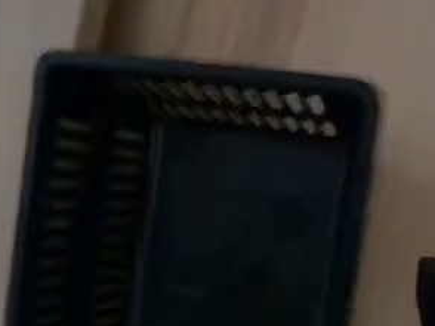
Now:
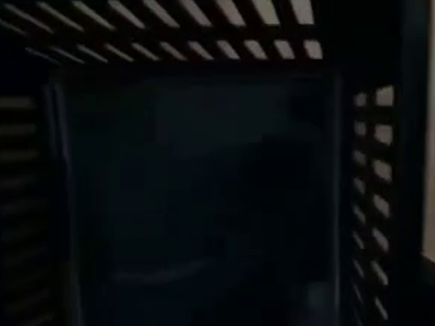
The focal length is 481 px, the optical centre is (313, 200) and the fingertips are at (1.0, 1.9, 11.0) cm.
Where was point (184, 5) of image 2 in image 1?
[244, 94]
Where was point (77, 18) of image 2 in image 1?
[182, 92]
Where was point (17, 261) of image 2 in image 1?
[112, 240]
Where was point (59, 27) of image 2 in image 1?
[170, 95]
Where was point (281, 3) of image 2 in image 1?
[303, 100]
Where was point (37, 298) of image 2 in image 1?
[114, 272]
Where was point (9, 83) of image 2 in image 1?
[131, 123]
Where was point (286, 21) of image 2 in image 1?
[306, 111]
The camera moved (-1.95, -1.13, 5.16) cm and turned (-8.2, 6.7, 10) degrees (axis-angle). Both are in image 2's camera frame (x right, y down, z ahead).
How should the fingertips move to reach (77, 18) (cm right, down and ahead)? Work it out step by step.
In image 1: (182, 92)
Lens distortion: small
Without the rotation = (182, 92) rotated by (8.2, -6.7, -10) degrees = (88, 43)
Parallax in y = 43 − 18 = 25 px
Pixels from centre = 43 − 200 = -157 px
Depth = (focal length × move down − pixels from centre × move ahead) / parallax = (481 × (-1.13) − (-157) × 5.16) / 25 = (-543.53 − (-810.12)) / 25 = 266.59 / 25 = 10.7 cm
Right of the camera = (x − centre x) × depth / focal length = (77 − 313) × 10.7 / 481 = -5.2 cm
Down from the camera = (y − centre y) × depth / focal length = (18 − 200) × 10.7 / 481 = -4.0 cm
Offset = (right, down, depth) − fingertips = (-5.2, -4.0, 10.7) − (1.0, 1.9, 11.0) = (-6.2, -5.9, -0.3) cm
Is that point where the fingertips would close? no
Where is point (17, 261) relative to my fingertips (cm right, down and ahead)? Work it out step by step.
In image 1: (112, 240)
Lens distortion: small
Without the rotation = (112, 240) rotated by (8.2, -6.7, -10) degrees = (49, 213)
Parallax in y = 213 − 261 = -48 px
Pixels from centre = 213 − 200 = 13 px
Depth = (focal length × move down − pixels from centre × move ahead) / parallax = (481 × (-1.13) − 13 × 5.16) / (-48) = (-543.53 − 67.08) / (-48) = -610.61 / (-48) = 12.7 cm
Right of the camera = (x − centre x) × depth / focal length = (17 − 313) × 12.7 / 481 = -7.8 cm
Down from the camera = (y − centre y) × depth / focal length = (261 − 200) × 12.7 / 481 = 1.6 cm
Offset = (right, down, depth) − fingertips = (-7.8, 1.6, 12.7) − (1.0, 1.9, 11.0) = (-8.8, -0.3, 1.7) cm
Is that point where the fingertips would close? no
